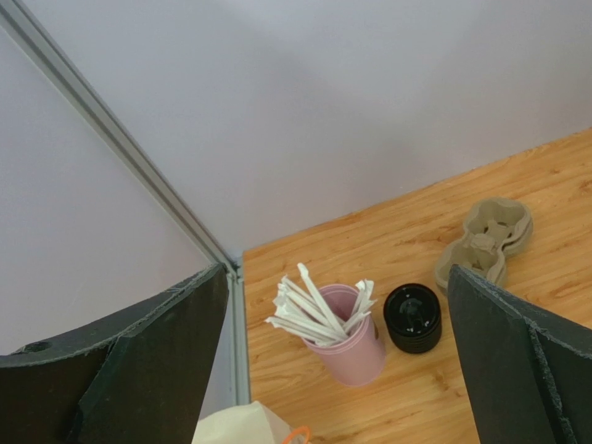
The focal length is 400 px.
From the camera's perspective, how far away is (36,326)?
0.478 meters

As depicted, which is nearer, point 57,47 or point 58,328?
point 58,328

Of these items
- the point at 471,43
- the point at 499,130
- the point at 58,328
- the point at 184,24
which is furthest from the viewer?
the point at 499,130

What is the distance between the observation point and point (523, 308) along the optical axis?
0.309 ft

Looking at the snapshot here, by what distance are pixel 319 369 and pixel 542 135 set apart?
0.682 metres

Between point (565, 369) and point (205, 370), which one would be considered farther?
point (205, 370)

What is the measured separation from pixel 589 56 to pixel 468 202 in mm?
355

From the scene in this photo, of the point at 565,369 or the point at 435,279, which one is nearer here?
the point at 565,369

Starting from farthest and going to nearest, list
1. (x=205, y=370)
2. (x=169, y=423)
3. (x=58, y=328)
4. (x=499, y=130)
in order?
(x=499, y=130) → (x=58, y=328) → (x=205, y=370) → (x=169, y=423)

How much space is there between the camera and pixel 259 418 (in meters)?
0.401

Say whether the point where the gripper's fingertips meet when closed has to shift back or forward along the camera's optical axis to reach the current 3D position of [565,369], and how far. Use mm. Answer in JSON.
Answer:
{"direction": "back", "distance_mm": 82}

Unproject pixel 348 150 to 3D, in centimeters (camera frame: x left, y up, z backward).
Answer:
(-10.5, 14.3, -79.4)

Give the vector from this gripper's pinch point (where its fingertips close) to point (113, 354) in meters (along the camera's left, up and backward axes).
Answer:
(0.049, -0.004, 0.070)

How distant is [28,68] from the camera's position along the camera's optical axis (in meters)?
0.599

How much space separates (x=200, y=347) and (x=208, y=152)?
2.218 ft

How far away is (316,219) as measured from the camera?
918 millimetres

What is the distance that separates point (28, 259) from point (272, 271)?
1.559 feet

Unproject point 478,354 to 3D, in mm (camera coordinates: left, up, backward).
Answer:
(-53, -38, -109)

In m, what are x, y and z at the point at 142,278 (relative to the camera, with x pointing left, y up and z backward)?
(0.245, -0.091, -0.671)

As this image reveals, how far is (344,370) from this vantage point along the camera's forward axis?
615mm

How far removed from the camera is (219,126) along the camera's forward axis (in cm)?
73.1

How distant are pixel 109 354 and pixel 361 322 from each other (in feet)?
1.752

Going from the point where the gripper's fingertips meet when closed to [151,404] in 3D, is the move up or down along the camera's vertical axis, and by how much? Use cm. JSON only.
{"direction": "down", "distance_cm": 2.1}

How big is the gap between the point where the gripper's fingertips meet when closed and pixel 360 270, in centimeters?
67.3

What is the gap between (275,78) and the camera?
0.679 m

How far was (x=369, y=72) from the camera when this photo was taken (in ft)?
2.253

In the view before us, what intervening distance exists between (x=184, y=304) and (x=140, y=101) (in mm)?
654
